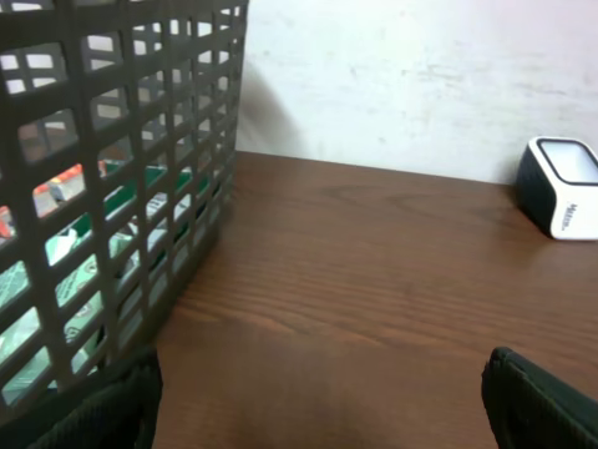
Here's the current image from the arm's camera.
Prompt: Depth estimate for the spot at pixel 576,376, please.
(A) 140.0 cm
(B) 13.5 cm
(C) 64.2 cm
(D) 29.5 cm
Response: (D) 29.5 cm

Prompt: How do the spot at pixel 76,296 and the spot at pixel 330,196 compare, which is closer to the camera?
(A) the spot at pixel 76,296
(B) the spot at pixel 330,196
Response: (A) the spot at pixel 76,296

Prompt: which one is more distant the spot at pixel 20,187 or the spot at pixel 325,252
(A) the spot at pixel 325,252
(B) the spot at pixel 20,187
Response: (A) the spot at pixel 325,252

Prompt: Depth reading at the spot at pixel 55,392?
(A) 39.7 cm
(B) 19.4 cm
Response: (B) 19.4 cm

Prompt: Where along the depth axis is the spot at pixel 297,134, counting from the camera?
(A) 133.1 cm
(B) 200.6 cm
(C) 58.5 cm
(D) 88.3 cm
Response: (C) 58.5 cm

